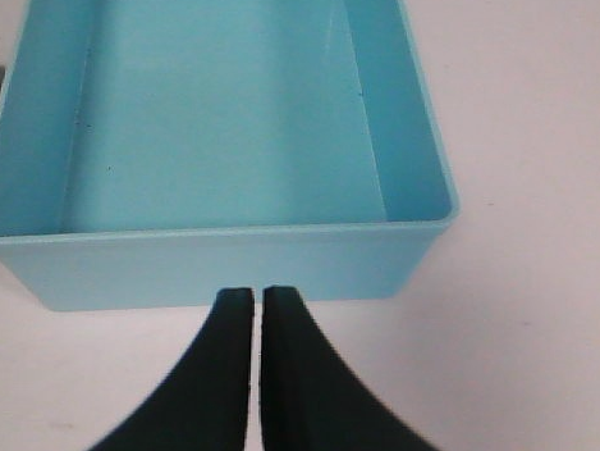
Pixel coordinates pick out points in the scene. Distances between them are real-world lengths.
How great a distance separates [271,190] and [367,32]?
0.456 ft

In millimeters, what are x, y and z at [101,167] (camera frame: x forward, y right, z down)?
(435, -140, -41)

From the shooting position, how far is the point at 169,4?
0.53m

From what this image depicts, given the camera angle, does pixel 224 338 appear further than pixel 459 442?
No

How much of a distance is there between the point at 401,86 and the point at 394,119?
0.080 ft

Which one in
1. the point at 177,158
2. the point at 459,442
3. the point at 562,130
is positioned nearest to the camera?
the point at 459,442

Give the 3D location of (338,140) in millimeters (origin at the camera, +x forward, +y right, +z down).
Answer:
(459, 28, -62)

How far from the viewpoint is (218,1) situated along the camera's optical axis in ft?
1.75

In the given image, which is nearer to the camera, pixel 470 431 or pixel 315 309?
pixel 470 431

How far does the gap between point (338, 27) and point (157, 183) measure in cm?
20.9

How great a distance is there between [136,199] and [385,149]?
0.17 m

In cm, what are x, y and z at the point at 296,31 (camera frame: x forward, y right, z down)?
(51.8, -0.3, -16.2)

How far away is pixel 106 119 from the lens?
45.6 cm

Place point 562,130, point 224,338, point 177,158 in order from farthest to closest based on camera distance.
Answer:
point 562,130, point 177,158, point 224,338

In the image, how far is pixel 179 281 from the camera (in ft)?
1.17

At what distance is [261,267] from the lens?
1.130ft

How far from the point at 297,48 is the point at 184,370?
455 mm

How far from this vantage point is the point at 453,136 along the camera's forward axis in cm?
47.6

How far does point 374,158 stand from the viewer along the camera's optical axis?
450mm

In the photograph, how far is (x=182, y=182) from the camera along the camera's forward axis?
434 mm

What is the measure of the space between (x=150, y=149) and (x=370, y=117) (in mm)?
161

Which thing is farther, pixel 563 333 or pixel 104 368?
pixel 563 333

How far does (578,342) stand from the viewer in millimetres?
403
